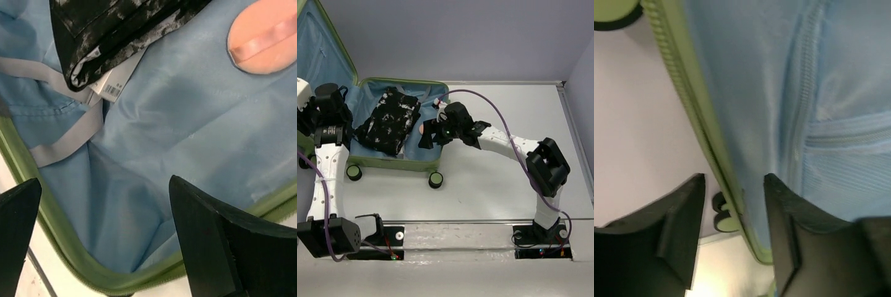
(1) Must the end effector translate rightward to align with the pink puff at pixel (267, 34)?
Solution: Yes.
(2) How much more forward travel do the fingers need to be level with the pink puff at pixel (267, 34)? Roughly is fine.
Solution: Around 126 mm.
